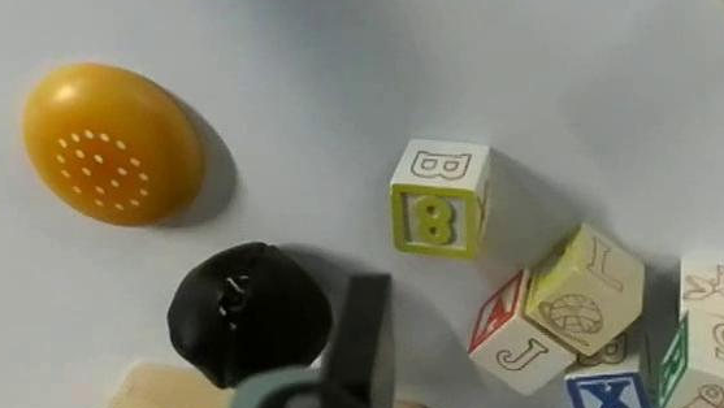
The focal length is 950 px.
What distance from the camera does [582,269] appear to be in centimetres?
32.8

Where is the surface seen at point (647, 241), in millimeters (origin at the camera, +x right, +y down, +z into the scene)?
(107, 14, 346)

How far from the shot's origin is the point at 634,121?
32.1 centimetres

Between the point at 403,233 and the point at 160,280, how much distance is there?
0.142 m

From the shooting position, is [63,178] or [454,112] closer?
[454,112]

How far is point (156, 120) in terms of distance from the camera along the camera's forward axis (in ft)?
1.211

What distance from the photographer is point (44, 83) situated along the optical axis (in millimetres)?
378

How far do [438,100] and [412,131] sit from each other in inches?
0.67

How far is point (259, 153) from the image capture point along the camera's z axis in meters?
0.377

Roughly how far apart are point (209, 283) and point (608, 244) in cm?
15.1

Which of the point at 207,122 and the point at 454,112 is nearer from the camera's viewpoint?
the point at 454,112

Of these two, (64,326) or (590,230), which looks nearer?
(590,230)

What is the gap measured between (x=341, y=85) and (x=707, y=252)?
0.487 ft

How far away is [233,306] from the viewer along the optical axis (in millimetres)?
363

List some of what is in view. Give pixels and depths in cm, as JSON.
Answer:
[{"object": "green-edged cube", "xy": [720, 373], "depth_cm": 29.5}]

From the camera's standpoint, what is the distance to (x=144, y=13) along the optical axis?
35.5cm

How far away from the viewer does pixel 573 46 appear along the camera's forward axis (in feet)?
1.023

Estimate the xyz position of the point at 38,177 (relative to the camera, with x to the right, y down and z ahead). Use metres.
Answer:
(-0.128, -0.011, 0.399)
